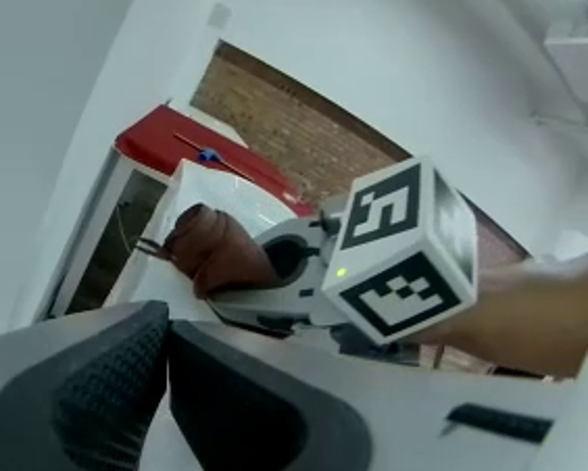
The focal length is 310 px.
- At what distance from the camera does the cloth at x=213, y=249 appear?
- ~9.5 inches.
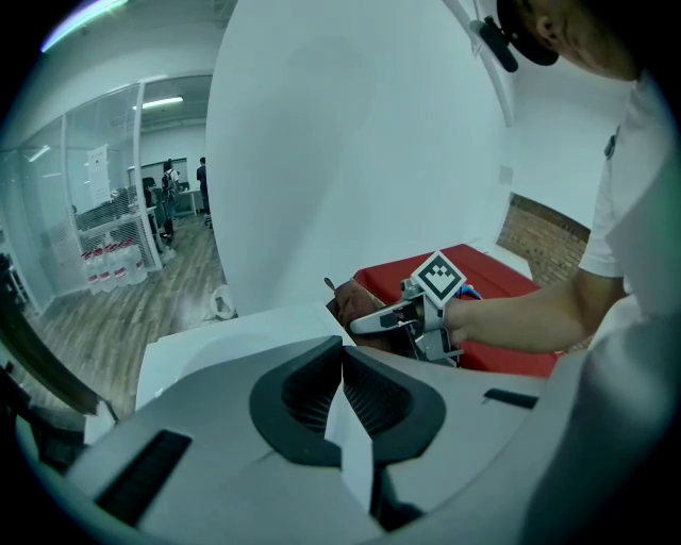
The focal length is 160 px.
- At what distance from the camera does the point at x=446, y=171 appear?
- ~23.3 inches.
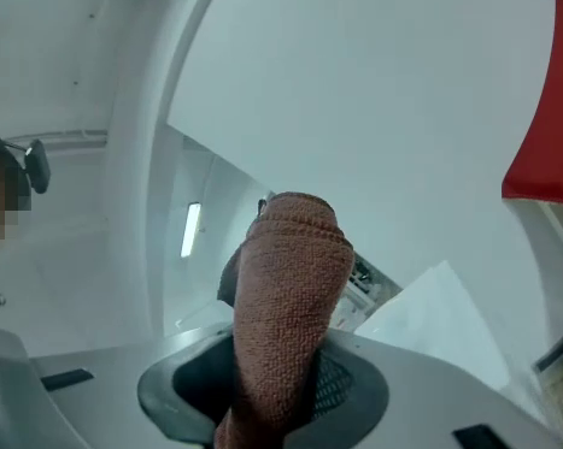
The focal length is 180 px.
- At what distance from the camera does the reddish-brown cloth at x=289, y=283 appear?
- ~2.7 inches.
